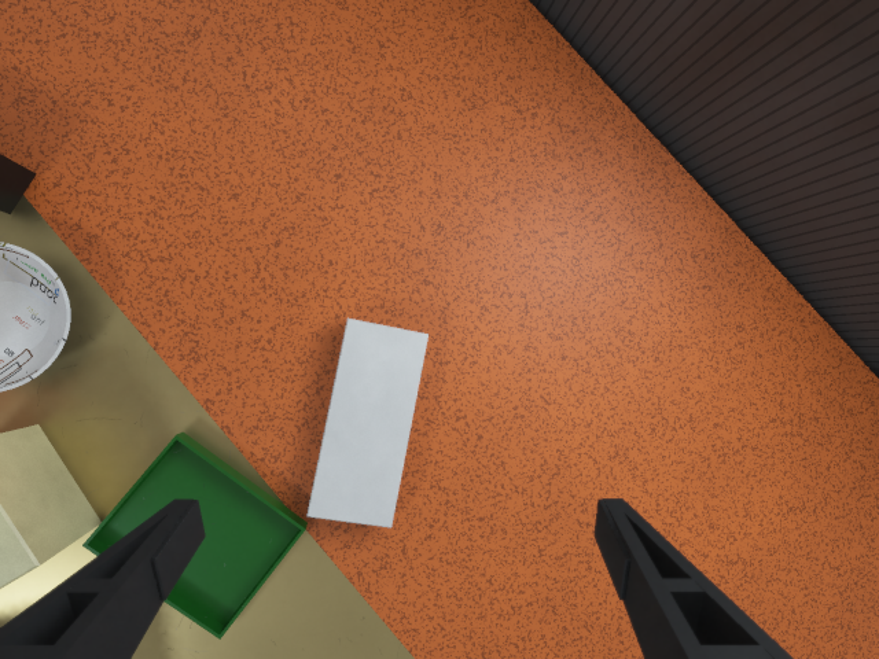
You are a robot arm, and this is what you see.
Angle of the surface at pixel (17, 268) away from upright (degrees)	50
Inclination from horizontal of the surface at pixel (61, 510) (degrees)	90
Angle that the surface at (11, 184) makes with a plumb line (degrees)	0
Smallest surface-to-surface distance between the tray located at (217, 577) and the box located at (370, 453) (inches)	0.3
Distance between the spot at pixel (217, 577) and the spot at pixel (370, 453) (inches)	4.8
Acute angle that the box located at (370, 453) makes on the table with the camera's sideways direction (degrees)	79
